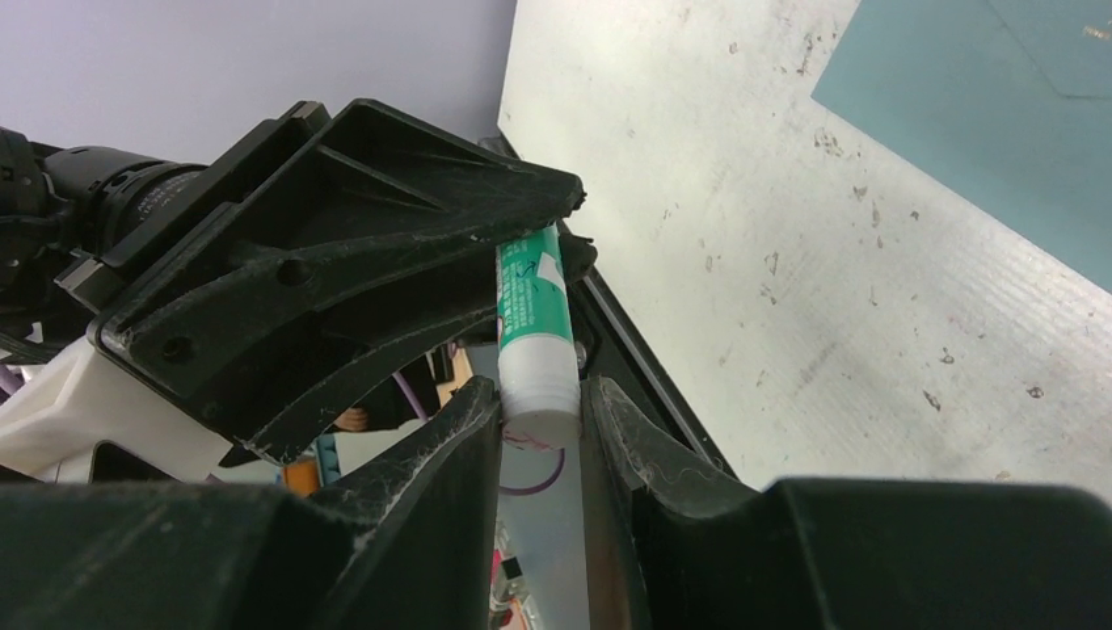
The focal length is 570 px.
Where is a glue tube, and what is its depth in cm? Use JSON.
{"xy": [538, 373], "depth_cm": 13.3}
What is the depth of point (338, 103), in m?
0.696
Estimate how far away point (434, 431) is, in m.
0.099
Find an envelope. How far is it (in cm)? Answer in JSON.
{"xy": [971, 79], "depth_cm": 24.9}
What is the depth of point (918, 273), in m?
0.281
